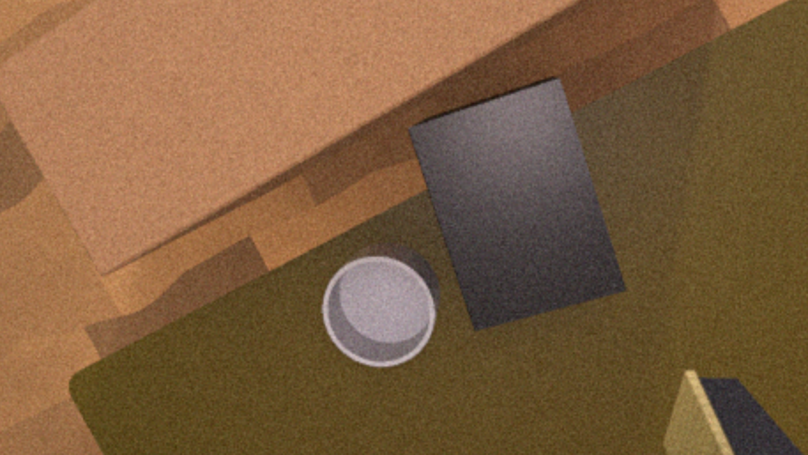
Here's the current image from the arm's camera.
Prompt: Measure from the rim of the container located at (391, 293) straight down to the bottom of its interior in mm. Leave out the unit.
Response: 24

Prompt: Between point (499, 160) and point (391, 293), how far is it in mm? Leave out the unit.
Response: 96

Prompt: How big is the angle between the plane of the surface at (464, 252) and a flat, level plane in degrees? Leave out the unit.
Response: 0

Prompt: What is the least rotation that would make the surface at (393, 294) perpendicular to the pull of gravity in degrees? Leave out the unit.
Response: 0

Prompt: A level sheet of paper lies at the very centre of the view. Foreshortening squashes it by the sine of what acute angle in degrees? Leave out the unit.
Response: 77

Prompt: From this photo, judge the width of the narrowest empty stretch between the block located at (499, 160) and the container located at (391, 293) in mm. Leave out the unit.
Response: 16

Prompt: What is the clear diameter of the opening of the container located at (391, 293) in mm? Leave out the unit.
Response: 42

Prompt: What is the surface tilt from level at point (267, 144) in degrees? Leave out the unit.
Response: 0

